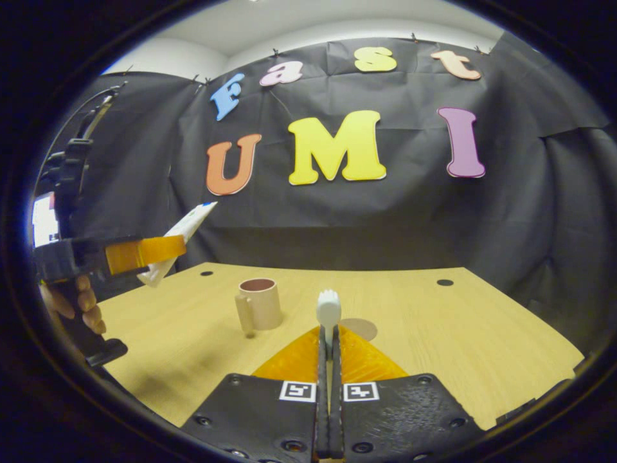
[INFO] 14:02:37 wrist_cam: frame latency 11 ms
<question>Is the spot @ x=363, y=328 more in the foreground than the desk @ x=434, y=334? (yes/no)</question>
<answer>No.</answer>
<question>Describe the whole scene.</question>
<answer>A light wooden table stands in front of black curtains hung with colourful letters spelling "Fast UMI". A mug sits on the table, and a gripper in the foreground points towards it. On the left, a hand is next to a second gripper that holds a white tube.</answer>
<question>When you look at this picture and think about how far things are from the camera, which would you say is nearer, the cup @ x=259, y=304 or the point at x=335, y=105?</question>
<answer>The cup @ x=259, y=304.</answer>
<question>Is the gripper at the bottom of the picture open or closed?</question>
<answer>The gripper is closed, with its fingers pressed together.</answer>
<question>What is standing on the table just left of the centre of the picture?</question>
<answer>A beige mug</answer>
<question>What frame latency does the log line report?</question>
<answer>The log line reports a frame latency of 11 ms.</answer>
